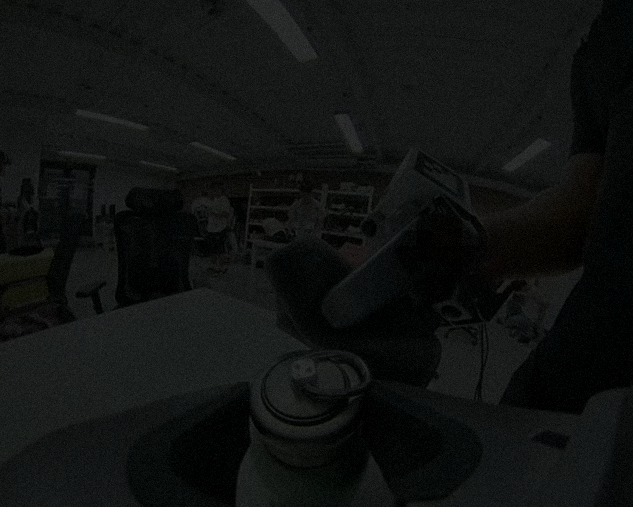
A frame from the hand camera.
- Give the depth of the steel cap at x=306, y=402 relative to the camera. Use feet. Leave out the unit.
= 0.2
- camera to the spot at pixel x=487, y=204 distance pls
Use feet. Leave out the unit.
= 12.4
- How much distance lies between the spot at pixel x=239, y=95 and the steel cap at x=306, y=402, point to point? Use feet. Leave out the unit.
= 12.4
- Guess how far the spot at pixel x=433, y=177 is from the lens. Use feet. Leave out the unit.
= 0.5
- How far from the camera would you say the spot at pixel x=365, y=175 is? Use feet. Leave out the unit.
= 15.0
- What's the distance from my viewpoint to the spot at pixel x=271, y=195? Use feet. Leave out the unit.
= 15.7
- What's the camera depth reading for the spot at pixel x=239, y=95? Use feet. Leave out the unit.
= 8.9
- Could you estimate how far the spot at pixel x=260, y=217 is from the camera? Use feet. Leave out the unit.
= 15.7
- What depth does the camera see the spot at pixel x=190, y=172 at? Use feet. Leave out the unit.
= 16.2
